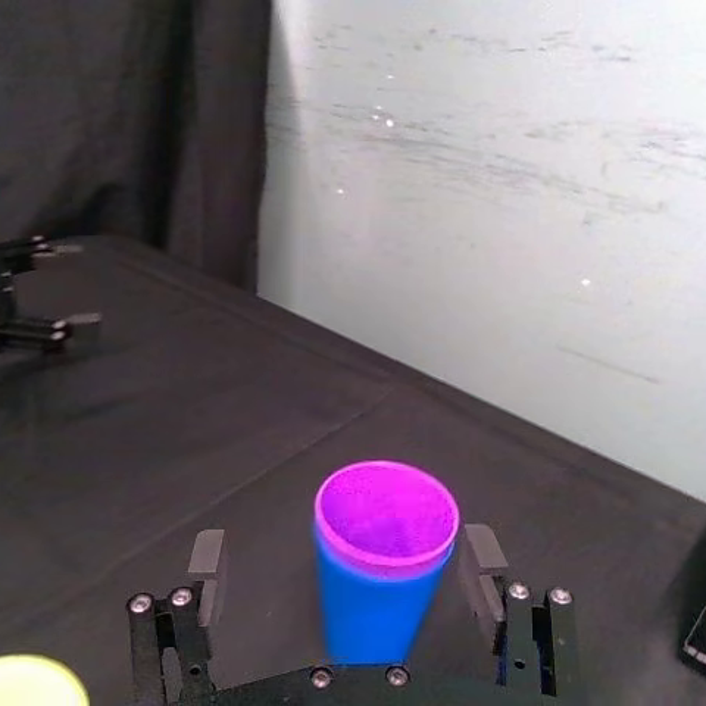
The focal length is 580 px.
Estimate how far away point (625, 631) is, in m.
0.313
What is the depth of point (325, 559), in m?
0.254
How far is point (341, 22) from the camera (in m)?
0.808
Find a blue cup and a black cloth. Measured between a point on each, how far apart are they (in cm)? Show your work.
Blue cup: at (387, 518), depth: about 29.2 cm
Black cloth: at (211, 408), depth: about 48.5 cm
Difference across the image: about 12.7 cm
Depth difference = 48.5 - 29.2 = 19.3 cm
Distance = sqrt(difference across the image^2 + depth difference^2) = sqrt(12.7^2 + 19.3^2) = 23.1 cm
